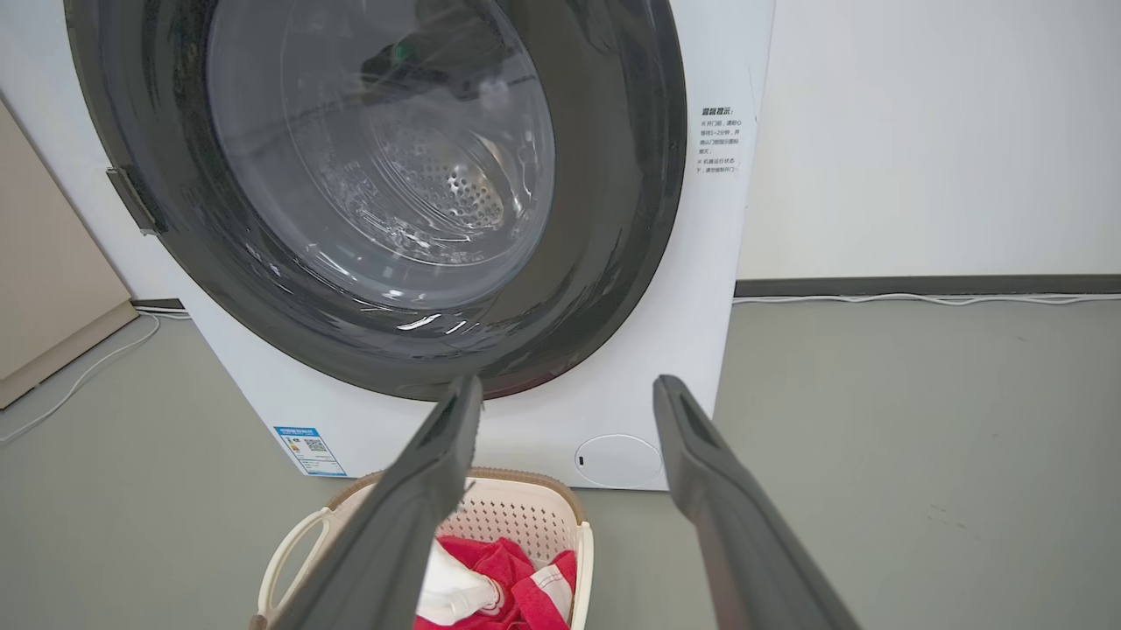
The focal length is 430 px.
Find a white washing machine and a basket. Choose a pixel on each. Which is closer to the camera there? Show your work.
White washing machine: at (430, 178), depth ~ 42.9 cm
Basket: at (519, 506), depth ~ 53.8 cm
Compare the depths: 42.9 < 53.8
Answer: white washing machine
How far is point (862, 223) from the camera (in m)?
0.902
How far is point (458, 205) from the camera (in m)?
0.439
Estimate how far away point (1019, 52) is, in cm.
68.8
